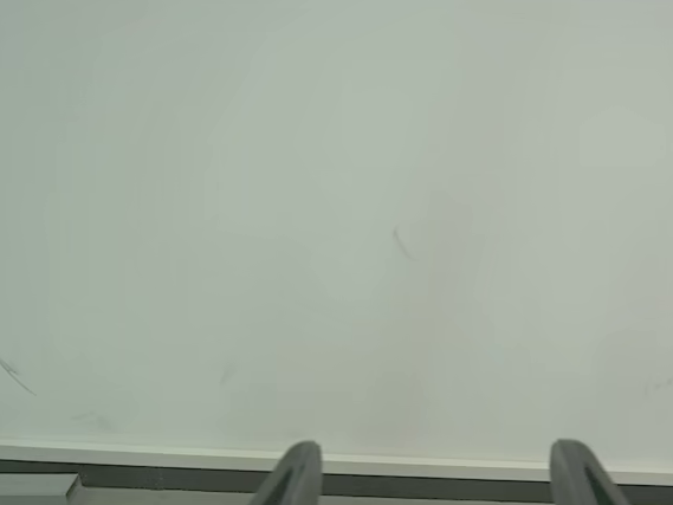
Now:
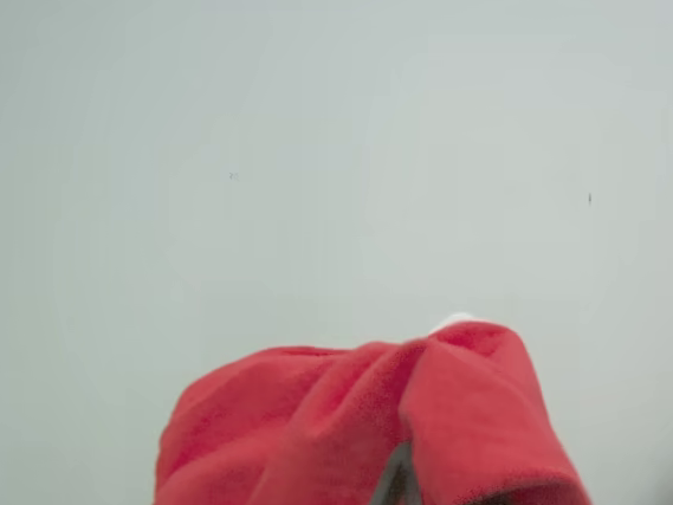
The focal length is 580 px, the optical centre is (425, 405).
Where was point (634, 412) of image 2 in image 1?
out of view
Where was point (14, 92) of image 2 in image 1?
out of view
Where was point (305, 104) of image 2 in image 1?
out of view
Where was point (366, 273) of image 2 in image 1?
[559, 109]
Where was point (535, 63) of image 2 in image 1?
out of view
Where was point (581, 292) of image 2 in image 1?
out of view
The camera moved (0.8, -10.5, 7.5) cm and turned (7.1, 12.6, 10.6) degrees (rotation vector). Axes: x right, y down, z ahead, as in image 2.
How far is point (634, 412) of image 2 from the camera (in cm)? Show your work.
Same point in image 1: out of view, so can't triangulate
Estimated depth: about 72.5 cm
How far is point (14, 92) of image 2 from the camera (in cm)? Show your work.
Same point in image 1: out of view, so can't triangulate
Estimated depth: about 38.4 cm
